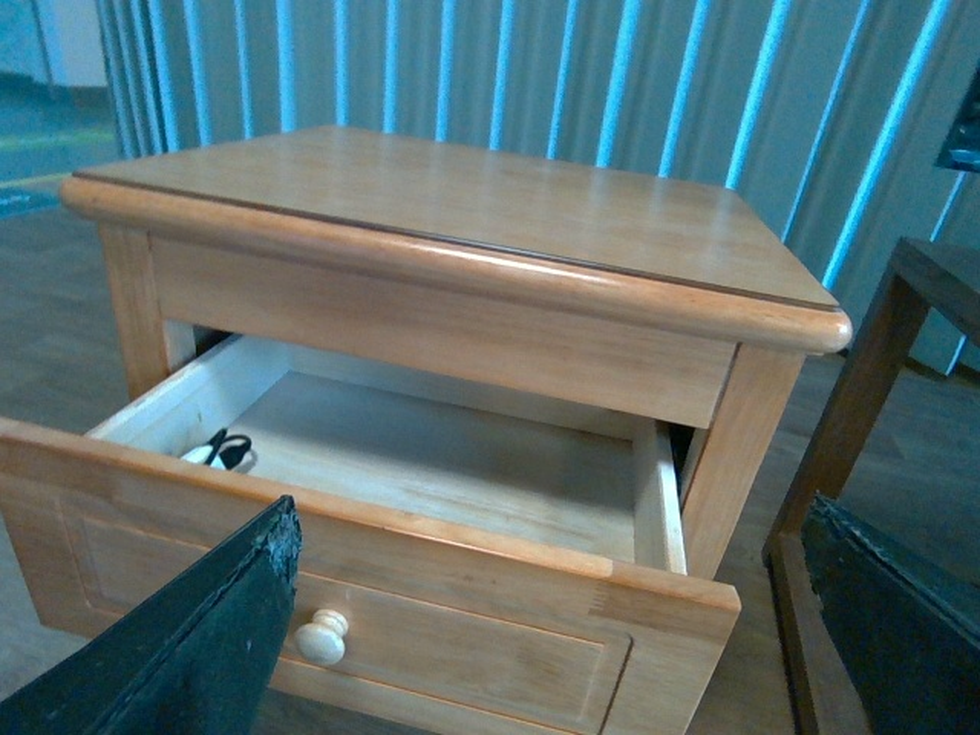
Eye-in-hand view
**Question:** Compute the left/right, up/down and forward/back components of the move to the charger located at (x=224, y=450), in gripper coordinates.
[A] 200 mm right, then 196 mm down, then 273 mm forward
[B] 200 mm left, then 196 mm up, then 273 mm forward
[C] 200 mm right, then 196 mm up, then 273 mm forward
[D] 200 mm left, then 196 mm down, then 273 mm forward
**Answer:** [D] 200 mm left, then 196 mm down, then 273 mm forward

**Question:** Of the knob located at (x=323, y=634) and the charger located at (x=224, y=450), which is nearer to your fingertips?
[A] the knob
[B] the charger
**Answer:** [A] the knob

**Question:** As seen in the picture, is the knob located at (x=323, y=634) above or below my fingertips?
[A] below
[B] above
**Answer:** [A] below

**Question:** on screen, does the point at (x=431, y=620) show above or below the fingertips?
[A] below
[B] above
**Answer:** [A] below

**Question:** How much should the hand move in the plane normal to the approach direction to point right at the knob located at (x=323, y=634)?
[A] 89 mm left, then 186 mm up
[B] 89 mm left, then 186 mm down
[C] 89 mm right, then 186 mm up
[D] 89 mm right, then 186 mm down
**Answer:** [B] 89 mm left, then 186 mm down

